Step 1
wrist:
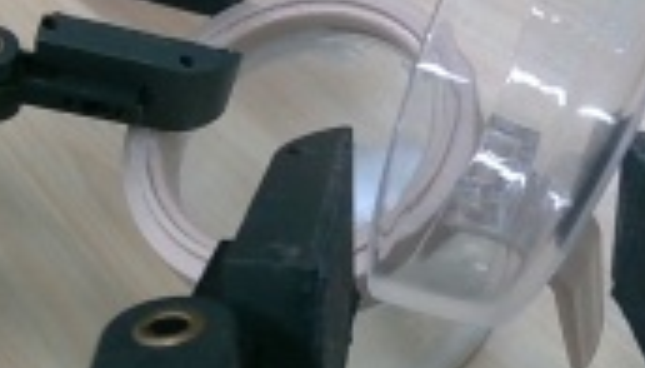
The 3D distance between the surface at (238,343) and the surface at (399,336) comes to 18 cm.
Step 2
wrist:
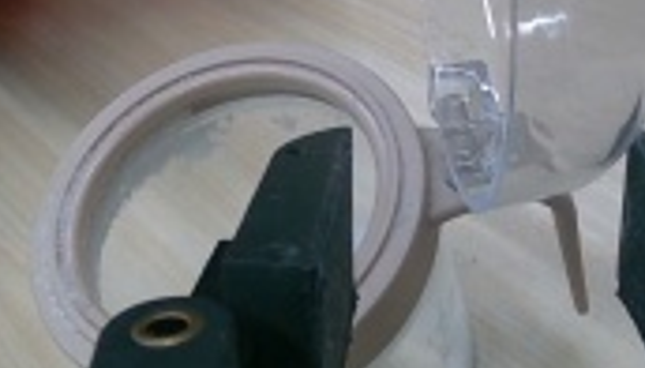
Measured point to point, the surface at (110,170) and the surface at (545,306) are 12 cm apart.
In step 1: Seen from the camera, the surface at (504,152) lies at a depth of 9 cm.
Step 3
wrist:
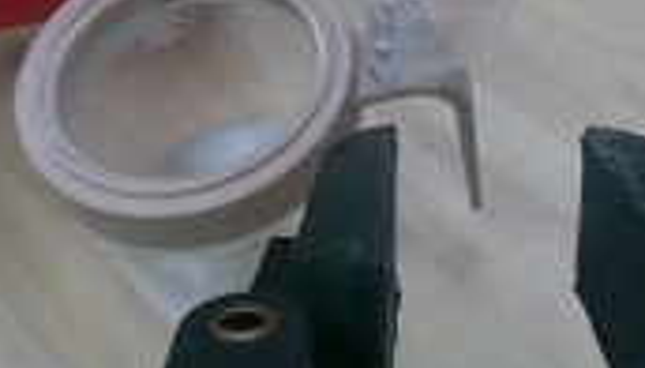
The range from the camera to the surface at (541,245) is 26 cm.
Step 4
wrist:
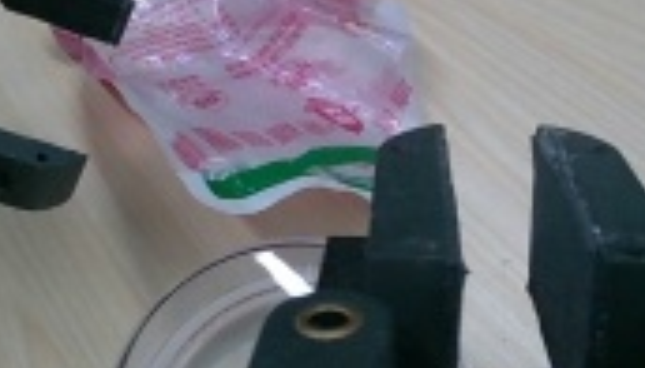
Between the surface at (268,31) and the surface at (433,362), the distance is 28 cm.
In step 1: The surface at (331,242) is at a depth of 8 cm.
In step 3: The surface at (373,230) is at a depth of 8 cm.
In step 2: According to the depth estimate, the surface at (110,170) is 18 cm from the camera.
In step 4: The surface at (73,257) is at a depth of 34 cm.
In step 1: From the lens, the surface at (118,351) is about 7 cm away.
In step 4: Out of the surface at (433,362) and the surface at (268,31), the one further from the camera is the surface at (268,31).
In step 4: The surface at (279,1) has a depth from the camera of 35 cm.
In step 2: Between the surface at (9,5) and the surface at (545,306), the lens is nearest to the surface at (545,306).
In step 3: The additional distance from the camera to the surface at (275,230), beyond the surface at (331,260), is 11 cm.
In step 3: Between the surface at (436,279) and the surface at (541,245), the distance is 4 cm.
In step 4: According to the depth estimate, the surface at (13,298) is 33 cm from the camera.
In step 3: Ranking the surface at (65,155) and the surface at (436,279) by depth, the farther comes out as the surface at (436,279).
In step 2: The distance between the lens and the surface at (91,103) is 32 cm.
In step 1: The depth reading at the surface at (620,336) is 23 cm.
